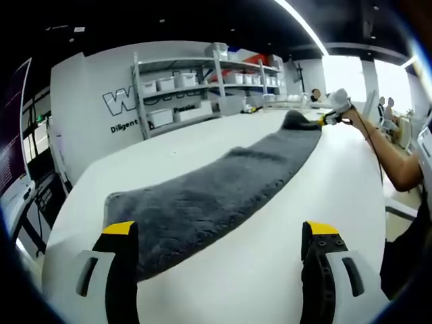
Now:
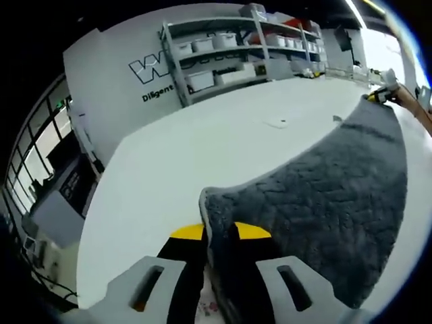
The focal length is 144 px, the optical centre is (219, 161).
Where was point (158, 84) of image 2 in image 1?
[125, 117]
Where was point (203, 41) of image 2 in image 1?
[166, 80]
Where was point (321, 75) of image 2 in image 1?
[259, 110]
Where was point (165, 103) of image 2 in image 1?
[130, 136]
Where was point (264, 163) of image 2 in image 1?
[147, 172]
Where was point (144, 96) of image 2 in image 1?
[112, 128]
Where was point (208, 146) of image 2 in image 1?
[132, 167]
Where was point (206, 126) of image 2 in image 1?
[138, 157]
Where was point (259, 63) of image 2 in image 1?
[216, 100]
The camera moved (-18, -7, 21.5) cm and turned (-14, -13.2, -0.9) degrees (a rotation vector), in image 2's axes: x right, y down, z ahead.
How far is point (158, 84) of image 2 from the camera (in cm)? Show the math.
Match in image 1: (125, 117)
Lens distortion: too large to triangulate
Depth ≈ 192.4 cm
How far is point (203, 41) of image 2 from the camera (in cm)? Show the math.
Match in image 1: (166, 80)
Lens distortion: too large to triangulate
Depth ≈ 151.2 cm
